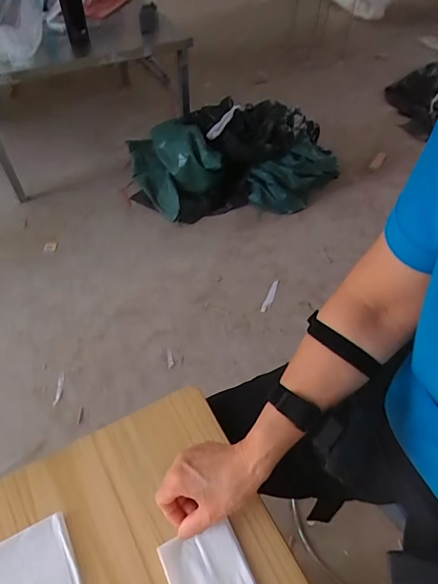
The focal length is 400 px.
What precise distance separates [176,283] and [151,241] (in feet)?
0.558

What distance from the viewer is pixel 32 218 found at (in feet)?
4.841

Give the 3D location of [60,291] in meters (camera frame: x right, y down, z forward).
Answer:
(-0.458, -0.002, 1.172)

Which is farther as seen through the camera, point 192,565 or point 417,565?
point 192,565

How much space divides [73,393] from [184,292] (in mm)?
412

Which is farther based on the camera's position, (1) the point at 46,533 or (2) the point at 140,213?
(2) the point at 140,213

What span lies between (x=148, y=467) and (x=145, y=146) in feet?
4.006

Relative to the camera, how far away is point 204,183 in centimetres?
138.5

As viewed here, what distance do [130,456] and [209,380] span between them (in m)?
0.570

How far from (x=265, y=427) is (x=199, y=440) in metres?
0.128

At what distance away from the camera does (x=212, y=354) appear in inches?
42.49

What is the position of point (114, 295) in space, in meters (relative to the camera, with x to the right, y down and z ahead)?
(-0.305, 0.011, 1.181)

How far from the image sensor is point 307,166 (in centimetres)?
139.8

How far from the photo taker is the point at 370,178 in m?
1.501

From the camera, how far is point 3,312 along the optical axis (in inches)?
45.16

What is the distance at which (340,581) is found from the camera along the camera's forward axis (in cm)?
78.8

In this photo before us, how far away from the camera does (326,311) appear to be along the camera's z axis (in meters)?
0.395

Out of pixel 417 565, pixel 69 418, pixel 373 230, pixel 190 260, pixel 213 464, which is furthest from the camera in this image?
pixel 373 230

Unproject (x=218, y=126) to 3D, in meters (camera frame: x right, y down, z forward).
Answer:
(-0.003, -0.554, 1.350)

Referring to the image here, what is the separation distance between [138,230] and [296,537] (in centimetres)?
95.2

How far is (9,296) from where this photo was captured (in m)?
1.129

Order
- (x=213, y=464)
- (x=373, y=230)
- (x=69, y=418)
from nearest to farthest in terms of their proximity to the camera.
(x=213, y=464)
(x=69, y=418)
(x=373, y=230)
